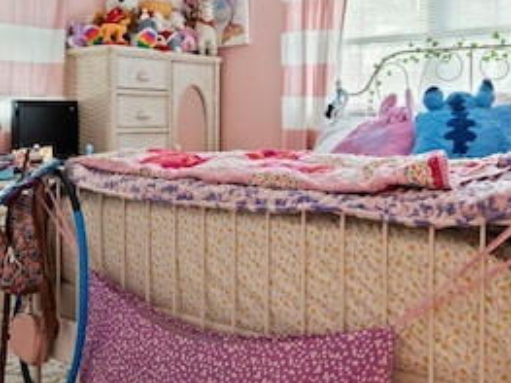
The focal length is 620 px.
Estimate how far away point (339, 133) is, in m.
3.423
